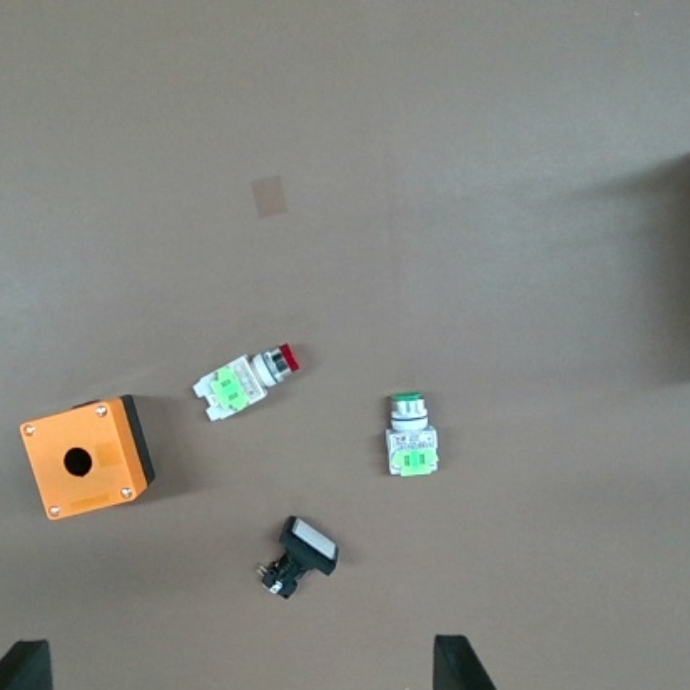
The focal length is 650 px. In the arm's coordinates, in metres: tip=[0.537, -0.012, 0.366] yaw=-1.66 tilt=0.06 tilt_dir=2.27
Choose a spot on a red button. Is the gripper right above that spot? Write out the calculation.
Red button: at (246, 381)
Where the gripper would land: (296, 422)
Gap right in the image ≈ -0.037 m
Gap up in the image ≈ 0.037 m
Image right, in the arm's axes = (cos(yaw), sin(yaw)) = (cos(-1.66), sin(-1.66)) = (-0.089, -0.996)
Image up, in the arm's axes = (-sin(yaw), cos(yaw)) = (0.996, -0.089)
Move = gap right · image right + gap up · image up = -0.037 · (-0.089, -0.996) + 0.037 · (0.996, -0.089) = (0.040, 0.034) m
New position = tip + move = (0.537, -0.012) + (0.040, 0.034) = (0.577, 0.022) m
Distance to move = √(0.040² + 0.034²) = 0.052 m
Lined up (within 0.02 m)? 0.052 ≥ 0.02, so no
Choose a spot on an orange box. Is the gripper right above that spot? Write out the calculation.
Orange box: at (86, 460)
Where the gripper would land: (296, 422)
Gap right in the image ≈ -0.162 m
Gap up in the image ≈ -0.021 m
Image right, in the arm's axes = (cos(yaw), sin(yaw)) = (cos(-1.66), sin(-1.66)) = (-0.089, -0.996)
Image up, in the arm's axes = (-sin(yaw), cos(yaw)) = (0.996, -0.089)
Move = gap right · image right + gap up · image up = -0.162 · (-0.089, -0.996) + (-0.021) · (0.996, -0.089) = (-0.006, 0.163) m
New position = tip + move = (0.537, -0.012) + (-0.006, 0.163) = (0.531, 0.151) m
Distance to move = √((-0.006)² + 0.163²) = 0.163 m
Lined up (within 0.02 m)? 0.163 ≥ 0.02, so no
